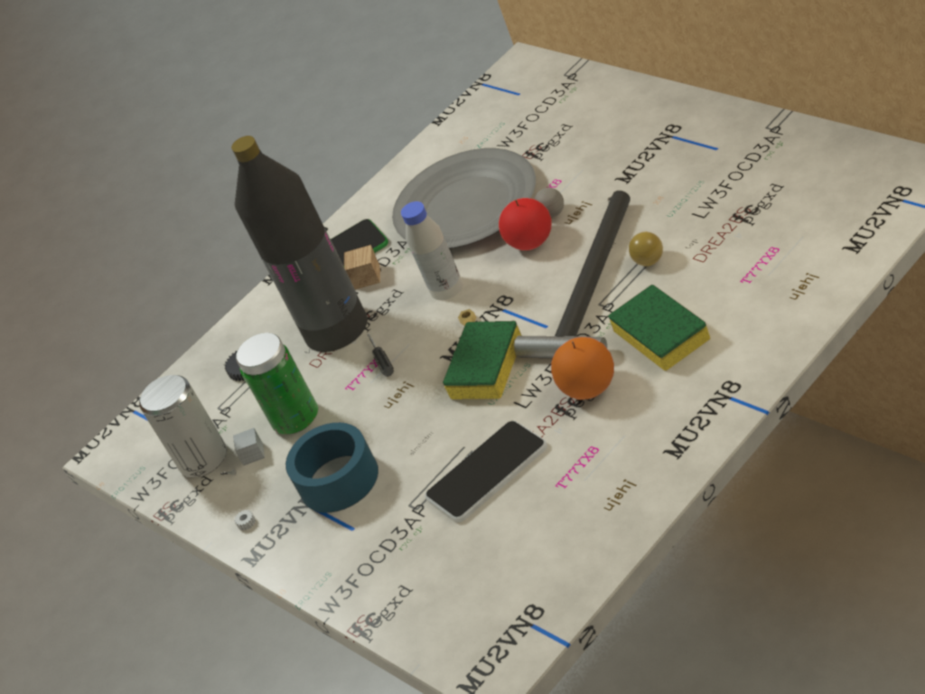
Looking at this photo, what's the depth of the sponge at 481,361? Use a full sentence.
=> The sponge at 481,361 sits 217 centimeters from the camera.
How far apart are the can at 182,426 and the ball at 646,248 in real space, point to point? Use a full sentence.
=> In the real scene, the can at 182,426 and the ball at 646,248 are separated by 60 centimeters, point to point.
310 centimeters — is the ball at 646,248 closer than that to the camera? True or false?
=> True
which one is more distant the point at 202,433 or the point at 427,161
Use a full sentence.
=> Between the point at 202,433 and the point at 427,161, the greater distance from the camera belongs to the point at 427,161.
how far away is the point at 404,139 from the sponge at 481,361
Use a full sentence.
=> The 3D distance between the sponge at 481,361 and the point at 404,139 comes to 169 centimeters.
